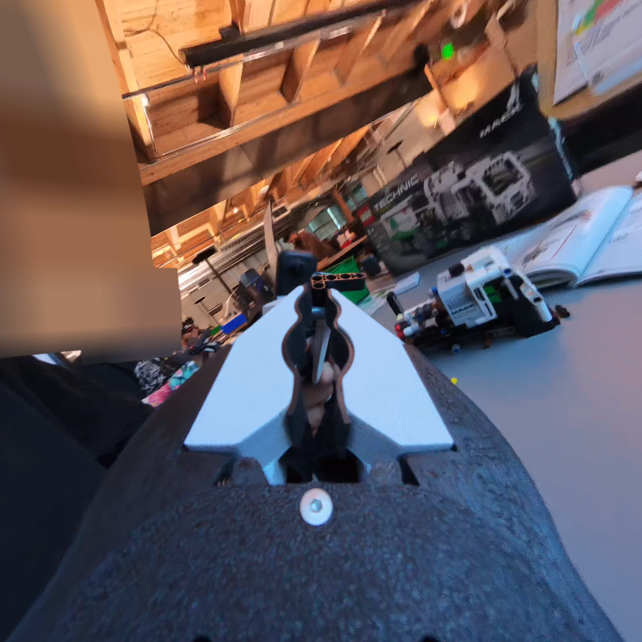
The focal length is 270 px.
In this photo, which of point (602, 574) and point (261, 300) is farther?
point (261, 300)

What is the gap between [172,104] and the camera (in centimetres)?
336.0

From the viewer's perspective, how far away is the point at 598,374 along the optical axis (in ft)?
0.528

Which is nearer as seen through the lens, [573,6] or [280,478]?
[280,478]

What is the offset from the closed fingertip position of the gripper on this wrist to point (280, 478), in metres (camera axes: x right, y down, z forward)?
(-0.033, 0.146, 0.072)

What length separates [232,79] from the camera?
328.5cm

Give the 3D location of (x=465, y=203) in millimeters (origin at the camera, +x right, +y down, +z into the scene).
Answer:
(256, -208, 477)

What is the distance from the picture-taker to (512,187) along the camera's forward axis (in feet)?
1.384

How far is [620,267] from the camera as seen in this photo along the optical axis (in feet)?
0.699

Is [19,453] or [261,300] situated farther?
[261,300]

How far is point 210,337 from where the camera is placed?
3.172 metres

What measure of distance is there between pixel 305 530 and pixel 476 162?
0.546 meters

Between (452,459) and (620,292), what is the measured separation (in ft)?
0.814

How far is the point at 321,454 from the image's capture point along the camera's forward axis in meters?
0.231

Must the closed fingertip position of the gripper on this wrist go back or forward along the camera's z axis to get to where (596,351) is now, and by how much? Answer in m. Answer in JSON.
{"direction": "forward", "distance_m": 0.022}

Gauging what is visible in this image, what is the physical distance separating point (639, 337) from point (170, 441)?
0.252 metres

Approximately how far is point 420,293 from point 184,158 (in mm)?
4522

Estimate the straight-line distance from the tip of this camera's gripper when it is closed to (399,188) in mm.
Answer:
485

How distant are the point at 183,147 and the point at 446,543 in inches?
187.04

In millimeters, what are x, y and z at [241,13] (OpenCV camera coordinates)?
(-767, -2985, 2612)

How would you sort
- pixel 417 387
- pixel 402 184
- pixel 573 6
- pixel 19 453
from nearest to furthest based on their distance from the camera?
1. pixel 417 387
2. pixel 19 453
3. pixel 573 6
4. pixel 402 184

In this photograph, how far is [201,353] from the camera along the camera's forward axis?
1.151 m

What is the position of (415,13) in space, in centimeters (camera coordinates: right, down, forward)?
(153.7, -500.8, 438.3)

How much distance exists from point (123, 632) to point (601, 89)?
50.4 cm

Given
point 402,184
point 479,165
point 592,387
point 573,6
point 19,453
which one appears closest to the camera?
point 592,387

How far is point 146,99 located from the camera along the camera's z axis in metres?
2.741

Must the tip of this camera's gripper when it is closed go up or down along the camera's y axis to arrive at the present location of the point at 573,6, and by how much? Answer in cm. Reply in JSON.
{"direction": "up", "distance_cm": 34.5}
